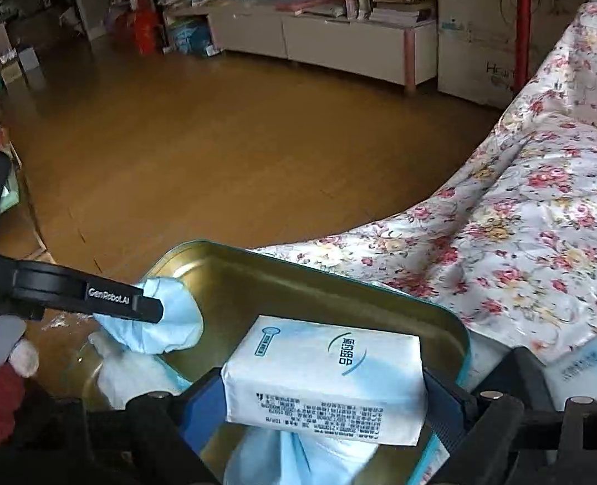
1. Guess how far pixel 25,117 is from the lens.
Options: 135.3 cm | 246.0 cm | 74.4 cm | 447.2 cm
246.0 cm
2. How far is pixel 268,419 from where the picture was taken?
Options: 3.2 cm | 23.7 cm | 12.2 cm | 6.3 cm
12.2 cm
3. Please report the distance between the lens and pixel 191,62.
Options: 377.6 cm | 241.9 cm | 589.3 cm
241.9 cm
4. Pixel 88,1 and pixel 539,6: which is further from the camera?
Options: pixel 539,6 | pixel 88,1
pixel 88,1
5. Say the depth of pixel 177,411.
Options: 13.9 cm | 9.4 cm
9.4 cm
